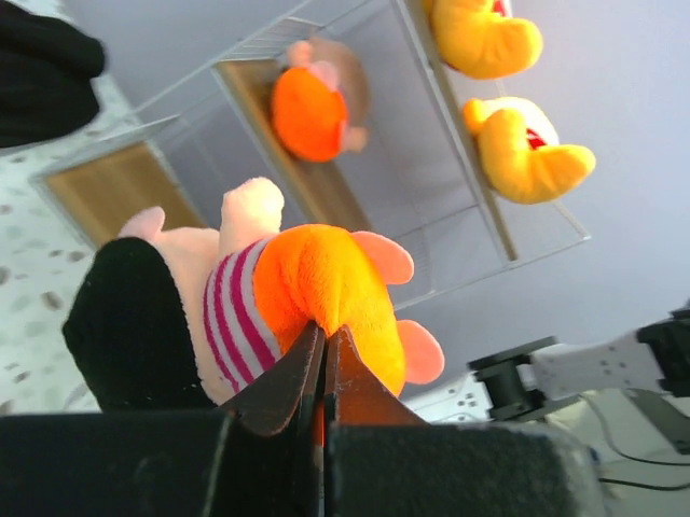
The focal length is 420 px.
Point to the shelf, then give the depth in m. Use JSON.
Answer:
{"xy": [102, 189], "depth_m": 0.499}

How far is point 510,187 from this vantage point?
38.2 cm

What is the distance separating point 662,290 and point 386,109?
523mm

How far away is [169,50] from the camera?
1.998 ft

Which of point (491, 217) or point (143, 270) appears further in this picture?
point (491, 217)

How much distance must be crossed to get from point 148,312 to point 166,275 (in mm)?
17

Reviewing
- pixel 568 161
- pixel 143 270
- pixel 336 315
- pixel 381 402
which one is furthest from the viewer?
pixel 568 161

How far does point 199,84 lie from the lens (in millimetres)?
609

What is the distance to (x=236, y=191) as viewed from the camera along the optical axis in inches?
6.66

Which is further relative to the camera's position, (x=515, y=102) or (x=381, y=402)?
(x=515, y=102)

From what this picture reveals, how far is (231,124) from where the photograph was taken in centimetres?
61.8

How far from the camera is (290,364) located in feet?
0.329

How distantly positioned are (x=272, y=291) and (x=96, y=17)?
27.17 inches

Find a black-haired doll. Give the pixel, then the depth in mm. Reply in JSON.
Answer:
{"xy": [232, 323], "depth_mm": 144}

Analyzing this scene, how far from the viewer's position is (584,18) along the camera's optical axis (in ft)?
1.752

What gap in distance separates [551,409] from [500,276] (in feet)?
0.773

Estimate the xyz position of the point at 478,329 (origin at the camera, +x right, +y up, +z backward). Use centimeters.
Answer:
(22.3, -11.8, -74.0)

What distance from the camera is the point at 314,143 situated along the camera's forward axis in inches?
15.79

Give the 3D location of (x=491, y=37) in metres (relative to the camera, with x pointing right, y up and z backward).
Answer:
(0.112, 0.181, -0.335)
